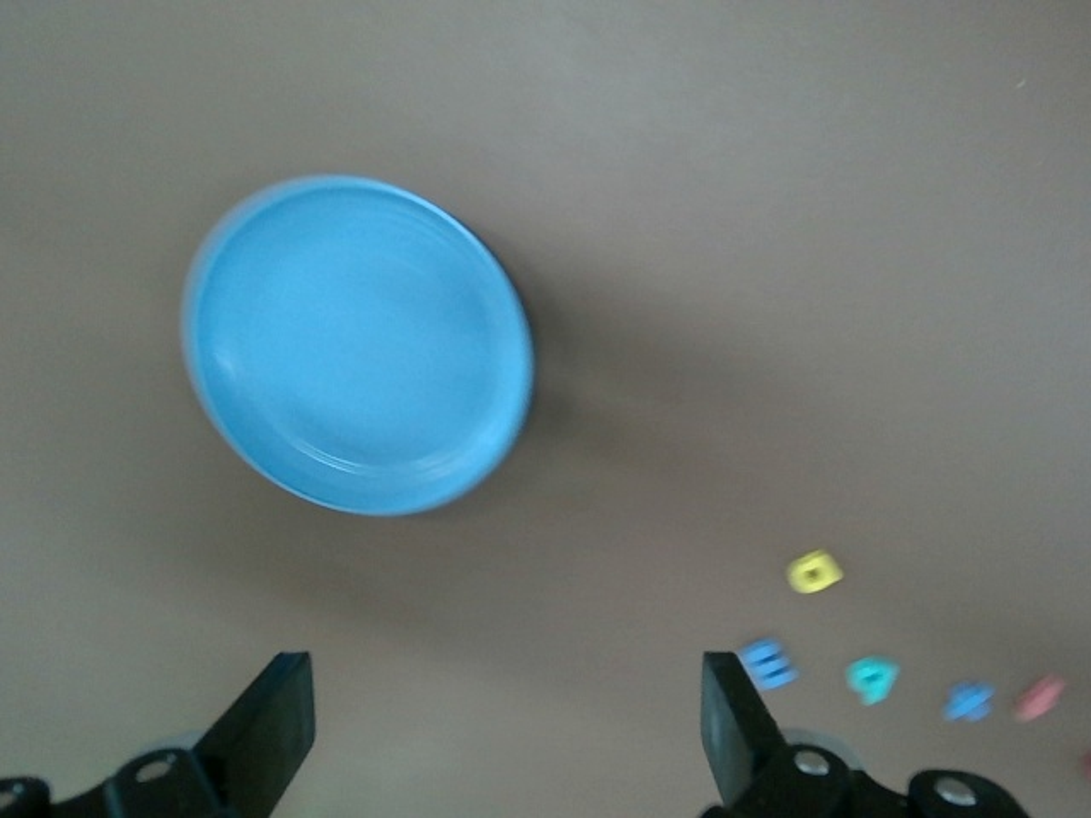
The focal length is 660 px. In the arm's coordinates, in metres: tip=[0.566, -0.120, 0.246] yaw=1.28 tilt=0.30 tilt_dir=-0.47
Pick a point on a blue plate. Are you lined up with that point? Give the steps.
Blue plate: at (358, 336)
Where the gripper would land: (555, 362)
Offset right in the image ≈ -0.115 m
Offset up in the image ≈ 0.019 m
Image right, in the arm's axes = (cos(yaw), sin(yaw)) = (cos(1.28), sin(1.28)) = (0.287, 0.958)
Image up, in the arm's axes = (-sin(yaw), cos(yaw)) = (-0.958, 0.287)
Move = offset right × image right + offset up × image up = -0.115 × (0.287, 0.958) + 0.019 × (-0.958, 0.287) = (-0.051, -0.105) m
New position = tip + move = (0.566, -0.120) + (-0.051, -0.105) = (0.515, -0.225) m
Length of the move = √((-0.051)² + (-0.105)²) = 0.117 m
Lined up (within 0.02 m)? 0.117 ≥ 0.02, so no
